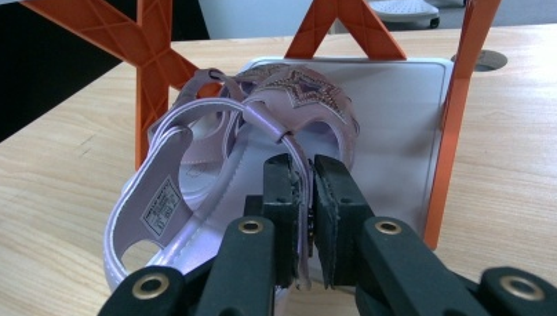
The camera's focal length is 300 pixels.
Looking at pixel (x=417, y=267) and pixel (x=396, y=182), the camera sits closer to pixel (x=417, y=267).
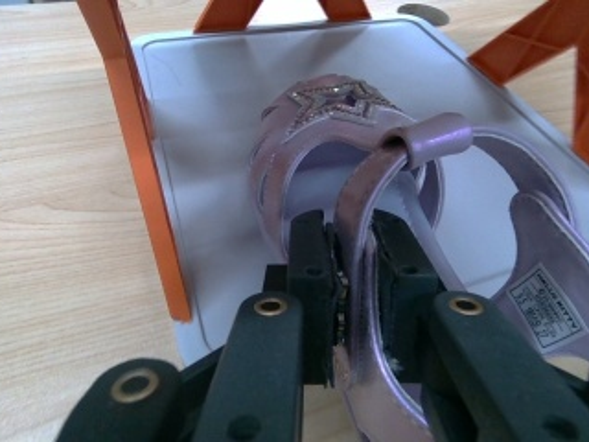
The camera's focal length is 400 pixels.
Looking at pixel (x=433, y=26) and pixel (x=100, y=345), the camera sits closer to pixel (x=100, y=345).
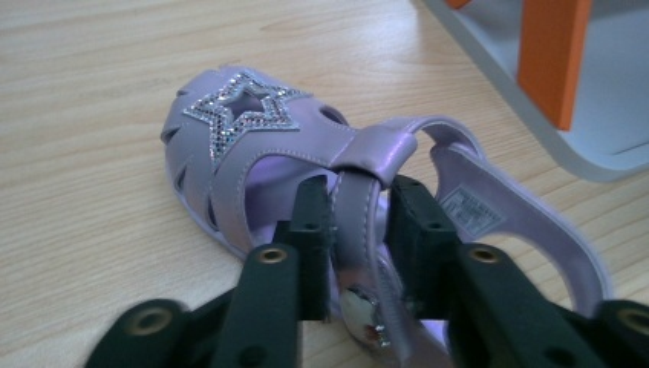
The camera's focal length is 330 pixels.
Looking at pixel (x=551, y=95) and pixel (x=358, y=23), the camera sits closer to pixel (x=551, y=95).
